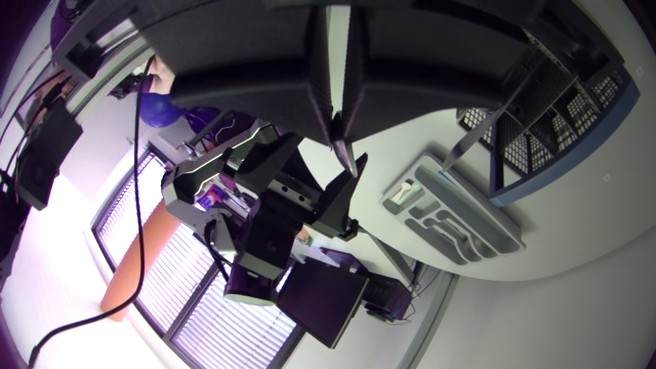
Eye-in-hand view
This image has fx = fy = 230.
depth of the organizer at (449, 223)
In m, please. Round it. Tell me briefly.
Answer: Its depth is about 0.62 meters.
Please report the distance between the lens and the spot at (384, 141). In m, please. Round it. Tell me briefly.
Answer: Depth: 0.52 meters.
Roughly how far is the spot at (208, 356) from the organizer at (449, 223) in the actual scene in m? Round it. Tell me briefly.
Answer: About 2.68 meters, straight-line.
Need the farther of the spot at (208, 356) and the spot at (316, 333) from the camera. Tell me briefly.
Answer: My answer is the spot at (208, 356).
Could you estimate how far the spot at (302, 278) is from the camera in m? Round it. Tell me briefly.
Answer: I'd estimate 1.55 meters.
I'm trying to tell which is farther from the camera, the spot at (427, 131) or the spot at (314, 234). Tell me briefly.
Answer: My answer is the spot at (314, 234).
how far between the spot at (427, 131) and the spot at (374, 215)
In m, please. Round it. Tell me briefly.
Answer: About 0.46 meters.
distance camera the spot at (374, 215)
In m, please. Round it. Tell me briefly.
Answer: It's roughly 0.84 meters from the lens.
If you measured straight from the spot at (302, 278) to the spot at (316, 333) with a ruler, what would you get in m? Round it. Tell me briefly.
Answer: It's about 0.45 meters.
